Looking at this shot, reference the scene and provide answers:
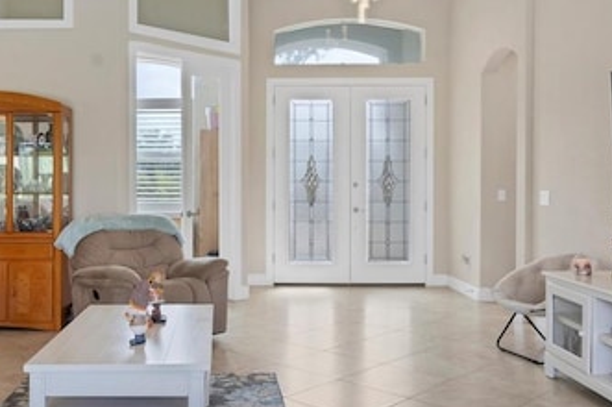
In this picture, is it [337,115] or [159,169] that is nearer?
[159,169]

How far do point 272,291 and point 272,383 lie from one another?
3057 mm

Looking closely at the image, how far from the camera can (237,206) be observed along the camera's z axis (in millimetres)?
6319

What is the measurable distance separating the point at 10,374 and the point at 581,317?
3.51 metres

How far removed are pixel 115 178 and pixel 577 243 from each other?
364cm

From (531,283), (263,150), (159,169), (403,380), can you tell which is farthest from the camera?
(263,150)

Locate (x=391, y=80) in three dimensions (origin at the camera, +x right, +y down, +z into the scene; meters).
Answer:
(0.96, -1.42, 7.22)

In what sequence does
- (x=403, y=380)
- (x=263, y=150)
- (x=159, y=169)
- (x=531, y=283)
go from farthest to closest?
(x=263, y=150) > (x=159, y=169) > (x=531, y=283) > (x=403, y=380)

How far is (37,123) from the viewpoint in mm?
4873

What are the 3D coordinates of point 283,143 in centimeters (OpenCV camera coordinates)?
(-27, -70, 711)

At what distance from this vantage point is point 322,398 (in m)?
3.57

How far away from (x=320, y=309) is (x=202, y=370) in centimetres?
355

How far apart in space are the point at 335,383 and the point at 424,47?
4.64 metres

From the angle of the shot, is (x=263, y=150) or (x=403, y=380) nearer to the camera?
(x=403, y=380)

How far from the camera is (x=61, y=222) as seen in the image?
487 centimetres

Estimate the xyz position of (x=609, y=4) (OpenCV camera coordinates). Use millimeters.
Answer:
(1980, -1318, 4298)

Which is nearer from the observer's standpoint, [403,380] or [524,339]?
[403,380]

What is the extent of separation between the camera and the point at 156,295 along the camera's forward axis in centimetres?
320

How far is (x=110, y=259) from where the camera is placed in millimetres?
4715

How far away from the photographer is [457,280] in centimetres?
708

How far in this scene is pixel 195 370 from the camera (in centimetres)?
245

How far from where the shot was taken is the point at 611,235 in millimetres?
4375

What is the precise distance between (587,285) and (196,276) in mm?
2542
